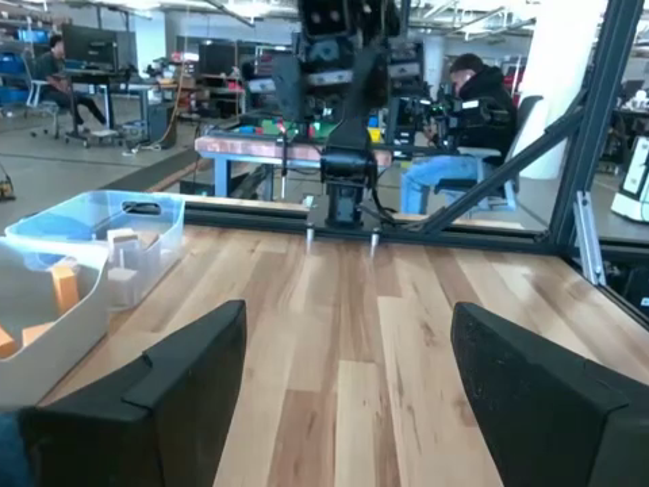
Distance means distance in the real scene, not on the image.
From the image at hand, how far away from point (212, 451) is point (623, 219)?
4.330 meters

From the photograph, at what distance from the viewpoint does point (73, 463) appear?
4.0cm

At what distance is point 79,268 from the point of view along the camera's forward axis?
0.416 m

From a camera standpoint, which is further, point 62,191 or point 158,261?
point 62,191

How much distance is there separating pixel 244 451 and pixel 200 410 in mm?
258

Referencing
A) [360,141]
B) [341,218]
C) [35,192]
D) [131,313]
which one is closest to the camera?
[131,313]

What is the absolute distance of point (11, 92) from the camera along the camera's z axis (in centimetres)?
440.9

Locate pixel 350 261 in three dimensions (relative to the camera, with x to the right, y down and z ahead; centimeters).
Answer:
(3.8, 2.7, 63.8)

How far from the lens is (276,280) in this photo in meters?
0.560

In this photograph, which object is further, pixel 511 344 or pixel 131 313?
pixel 131 313

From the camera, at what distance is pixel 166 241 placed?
0.538 metres

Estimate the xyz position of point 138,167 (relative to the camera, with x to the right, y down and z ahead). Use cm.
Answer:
(-185.0, -75.9, 432.4)

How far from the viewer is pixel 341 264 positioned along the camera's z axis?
24.57 inches

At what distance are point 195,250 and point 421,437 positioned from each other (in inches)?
16.54

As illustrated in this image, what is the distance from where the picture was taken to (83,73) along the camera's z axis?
4.170 m

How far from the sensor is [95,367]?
371 mm

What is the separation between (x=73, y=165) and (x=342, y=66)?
15.636 ft

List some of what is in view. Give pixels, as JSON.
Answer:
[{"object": "person", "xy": [480, 91]}]
